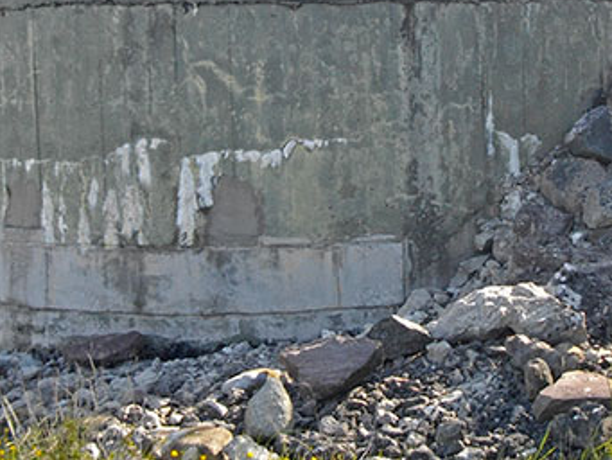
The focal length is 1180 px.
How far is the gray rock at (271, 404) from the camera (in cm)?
473.8
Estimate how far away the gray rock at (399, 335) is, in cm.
521.5
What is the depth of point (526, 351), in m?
4.844
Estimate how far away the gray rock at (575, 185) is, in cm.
598.8
